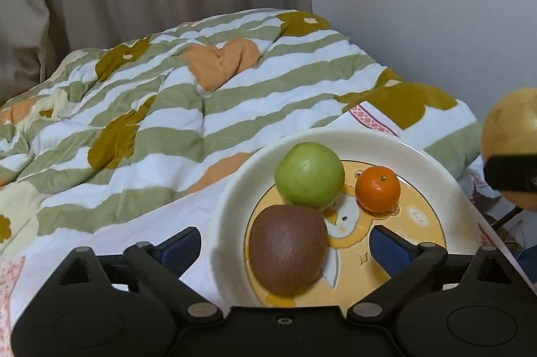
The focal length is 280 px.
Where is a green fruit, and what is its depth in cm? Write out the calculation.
Location: (311, 174)
Endpoints: (283, 158), (337, 196)
Apparent span = sqrt((337 - 283)^2 + (196 - 158)^2) = 66 px
Actual span: about 4.8 cm
Distance from the camera = focal length * actual span / apparent span = 280 * 4.8 / 66 = 20.4 cm
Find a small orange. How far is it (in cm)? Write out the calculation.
Location: (377, 185)
Endpoints: (378, 166), (378, 213)
Apparent span = 213 - 166 = 47 px
Actual span: about 3.7 cm
Distance from the camera = focal length * actual span / apparent span = 280 * 3.7 / 47 = 22.0 cm
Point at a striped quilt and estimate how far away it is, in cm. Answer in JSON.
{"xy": [131, 127], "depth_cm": 54.1}
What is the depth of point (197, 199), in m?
0.262
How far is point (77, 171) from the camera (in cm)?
49.4
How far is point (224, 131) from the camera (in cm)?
58.0
